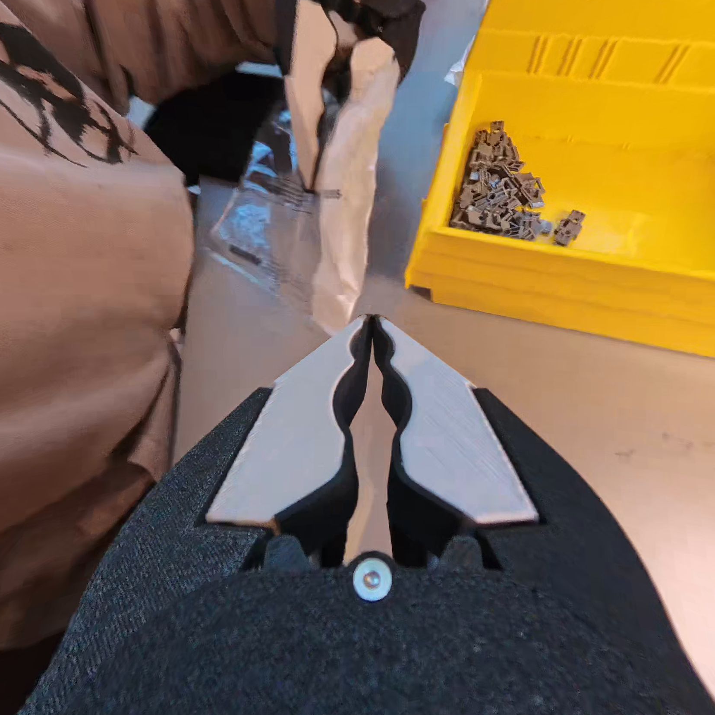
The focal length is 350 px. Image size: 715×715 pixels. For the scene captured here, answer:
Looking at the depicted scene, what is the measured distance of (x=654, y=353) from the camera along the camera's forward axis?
0.768ft

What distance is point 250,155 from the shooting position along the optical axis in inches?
13.12

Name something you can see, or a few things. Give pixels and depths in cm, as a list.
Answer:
- yellow bin [590,281]: 17.9 cm

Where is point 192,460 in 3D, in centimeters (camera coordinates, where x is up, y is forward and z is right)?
(-2.2, 7.7, -3.5)

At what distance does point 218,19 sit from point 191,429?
341 millimetres

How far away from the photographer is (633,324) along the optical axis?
0.212 metres

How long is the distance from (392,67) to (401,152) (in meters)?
0.141

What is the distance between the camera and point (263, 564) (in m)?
0.060

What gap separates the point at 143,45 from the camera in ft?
1.023

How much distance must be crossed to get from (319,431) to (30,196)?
240 millimetres

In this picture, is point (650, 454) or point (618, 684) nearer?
point (618, 684)

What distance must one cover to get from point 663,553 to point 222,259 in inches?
15.16

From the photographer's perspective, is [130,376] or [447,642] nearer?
[447,642]

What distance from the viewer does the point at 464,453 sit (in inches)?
2.97

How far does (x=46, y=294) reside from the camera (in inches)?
8.21

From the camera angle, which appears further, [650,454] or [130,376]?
[130,376]

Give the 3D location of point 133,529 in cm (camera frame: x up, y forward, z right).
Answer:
(-3.1, 6.4, -4.0)

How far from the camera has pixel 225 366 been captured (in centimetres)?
28.4
